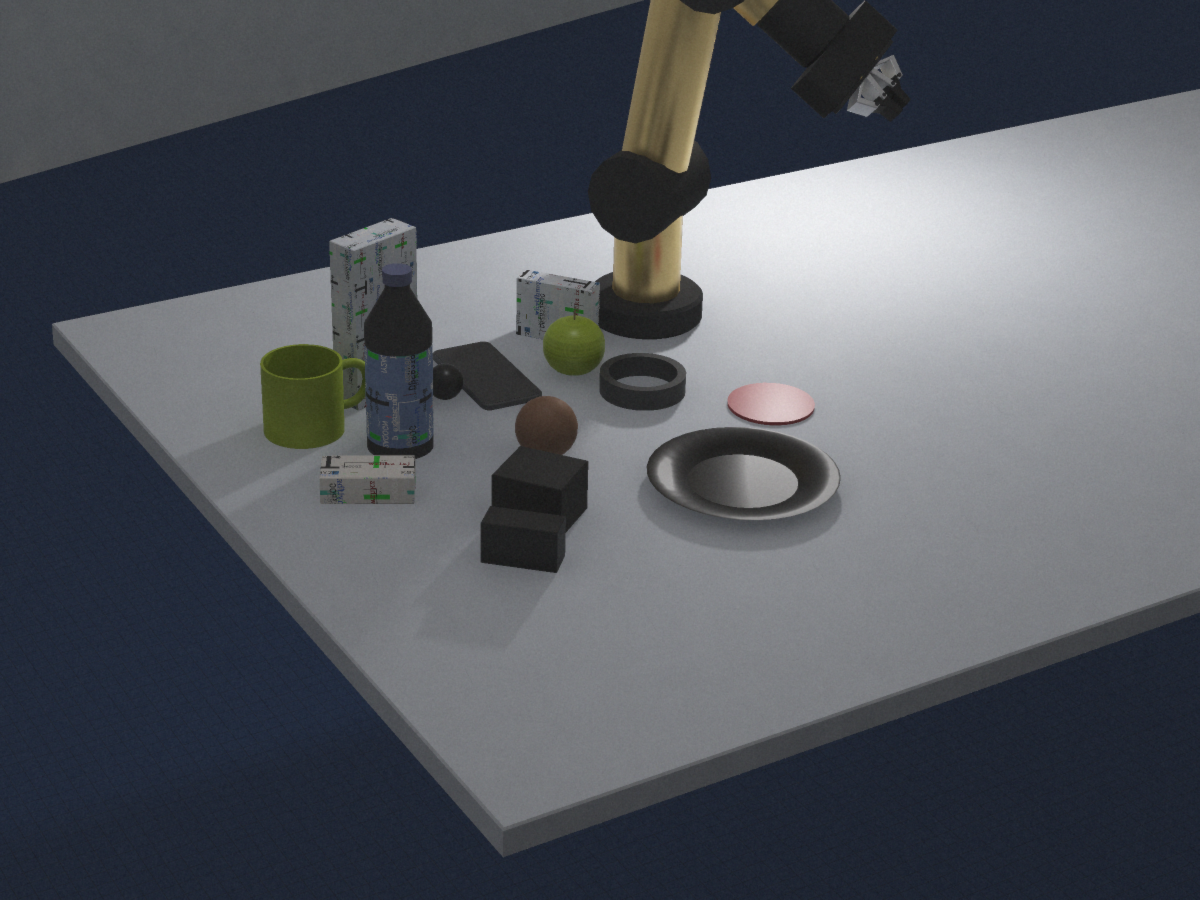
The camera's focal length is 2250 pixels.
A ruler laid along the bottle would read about 0.2 metres.
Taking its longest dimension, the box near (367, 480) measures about 0.1 metres.
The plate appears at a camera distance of 2.3 metres.
